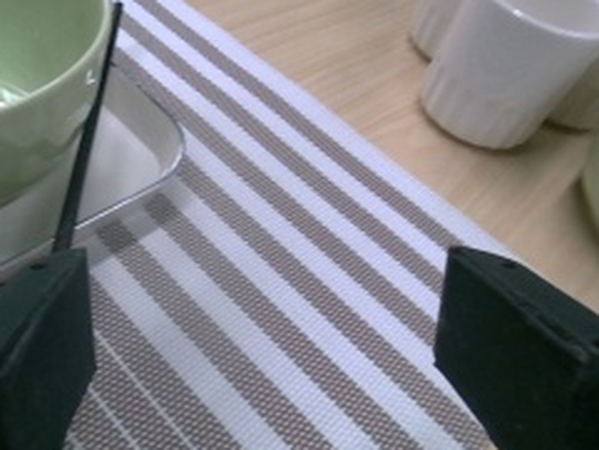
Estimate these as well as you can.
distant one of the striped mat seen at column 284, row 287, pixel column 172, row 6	pixel column 172, row 6
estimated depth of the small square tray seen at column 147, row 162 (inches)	9
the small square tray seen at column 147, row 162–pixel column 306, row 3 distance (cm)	18
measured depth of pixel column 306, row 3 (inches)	14
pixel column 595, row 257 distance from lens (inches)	10
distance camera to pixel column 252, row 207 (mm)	225
